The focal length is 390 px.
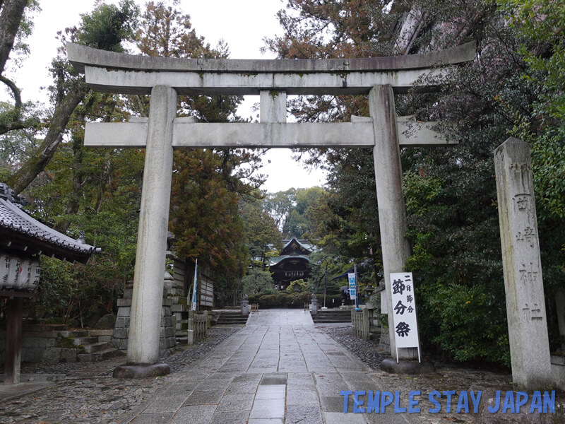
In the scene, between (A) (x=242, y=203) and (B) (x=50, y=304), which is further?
(A) (x=242, y=203)

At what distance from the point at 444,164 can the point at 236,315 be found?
18301mm

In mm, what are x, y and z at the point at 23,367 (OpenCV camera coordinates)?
(-5358, 3209, 8172)

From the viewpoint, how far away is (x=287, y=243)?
145 ft

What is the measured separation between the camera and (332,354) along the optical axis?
30.3ft

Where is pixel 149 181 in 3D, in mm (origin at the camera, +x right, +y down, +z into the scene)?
(-2417, -545, 7168)

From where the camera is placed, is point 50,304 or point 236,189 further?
point 236,189

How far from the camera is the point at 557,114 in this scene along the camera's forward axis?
14.3ft

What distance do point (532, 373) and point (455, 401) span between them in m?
0.99

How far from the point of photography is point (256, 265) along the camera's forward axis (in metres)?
37.6

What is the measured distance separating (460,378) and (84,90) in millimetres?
11065

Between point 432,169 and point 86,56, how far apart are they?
21.4 ft

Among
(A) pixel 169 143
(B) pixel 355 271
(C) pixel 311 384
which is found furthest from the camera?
(B) pixel 355 271

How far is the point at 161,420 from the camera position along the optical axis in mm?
4316

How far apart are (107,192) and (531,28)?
13.7 meters

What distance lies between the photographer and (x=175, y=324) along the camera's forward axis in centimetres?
1214

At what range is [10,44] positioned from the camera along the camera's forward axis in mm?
7855

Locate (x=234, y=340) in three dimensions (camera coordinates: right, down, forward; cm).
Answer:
(-157, 418, 1280)

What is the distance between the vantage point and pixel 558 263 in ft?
16.8

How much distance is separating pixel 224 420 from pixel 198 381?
7.28 feet

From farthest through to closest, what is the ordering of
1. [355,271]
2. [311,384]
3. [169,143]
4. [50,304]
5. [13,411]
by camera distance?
[355,271] > [50,304] > [169,143] > [311,384] > [13,411]

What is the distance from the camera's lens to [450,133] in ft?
22.1

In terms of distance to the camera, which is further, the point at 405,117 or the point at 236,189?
the point at 236,189
